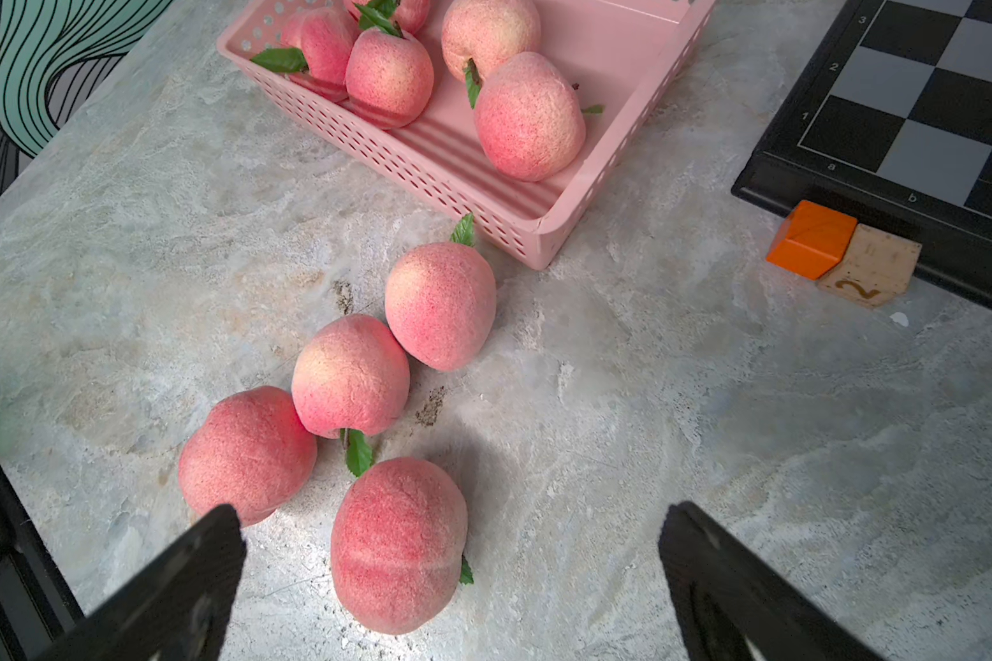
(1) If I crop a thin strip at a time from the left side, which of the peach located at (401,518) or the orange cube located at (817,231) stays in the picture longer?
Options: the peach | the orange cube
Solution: the orange cube
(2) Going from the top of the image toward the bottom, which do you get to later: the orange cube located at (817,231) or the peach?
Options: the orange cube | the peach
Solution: the peach
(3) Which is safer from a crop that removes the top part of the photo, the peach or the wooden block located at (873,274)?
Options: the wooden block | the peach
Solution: the peach
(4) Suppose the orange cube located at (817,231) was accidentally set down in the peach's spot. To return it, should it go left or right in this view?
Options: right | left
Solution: right
